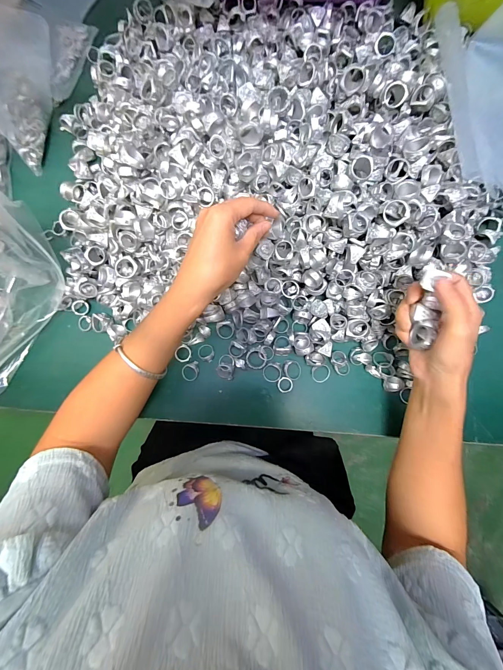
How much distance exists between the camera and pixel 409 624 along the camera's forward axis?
20.7 cm

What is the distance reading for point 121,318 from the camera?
0.38 meters

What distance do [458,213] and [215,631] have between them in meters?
0.46

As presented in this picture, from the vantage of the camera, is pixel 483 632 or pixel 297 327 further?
pixel 297 327

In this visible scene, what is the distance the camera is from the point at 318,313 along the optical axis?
0.38m

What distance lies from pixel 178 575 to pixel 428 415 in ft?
0.90

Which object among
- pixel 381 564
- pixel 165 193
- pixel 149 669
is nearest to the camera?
pixel 149 669

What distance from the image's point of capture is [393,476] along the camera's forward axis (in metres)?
0.35

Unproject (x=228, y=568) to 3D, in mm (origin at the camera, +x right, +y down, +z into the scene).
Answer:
(-16, 161, 197)

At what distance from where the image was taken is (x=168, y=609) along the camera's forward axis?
0.17 m

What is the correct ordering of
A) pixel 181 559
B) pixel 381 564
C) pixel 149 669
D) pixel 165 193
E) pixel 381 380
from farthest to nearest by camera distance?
pixel 381 380, pixel 165 193, pixel 381 564, pixel 181 559, pixel 149 669

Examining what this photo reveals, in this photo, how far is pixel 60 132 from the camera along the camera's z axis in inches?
17.00

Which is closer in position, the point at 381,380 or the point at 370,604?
the point at 370,604

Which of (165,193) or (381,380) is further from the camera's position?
(381,380)

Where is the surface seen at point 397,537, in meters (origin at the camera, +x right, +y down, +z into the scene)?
(0.173, 0.239, 0.337)

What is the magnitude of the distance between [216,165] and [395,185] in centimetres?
21.0

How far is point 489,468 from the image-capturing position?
1.01m

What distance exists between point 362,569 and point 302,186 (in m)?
0.38

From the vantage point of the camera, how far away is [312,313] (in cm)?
37.9

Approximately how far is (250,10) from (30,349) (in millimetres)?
598

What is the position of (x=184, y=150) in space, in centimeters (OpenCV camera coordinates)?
(-7.5, -21.0, 32.4)

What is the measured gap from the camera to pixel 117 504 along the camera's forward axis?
0.25m

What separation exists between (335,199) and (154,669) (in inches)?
15.23
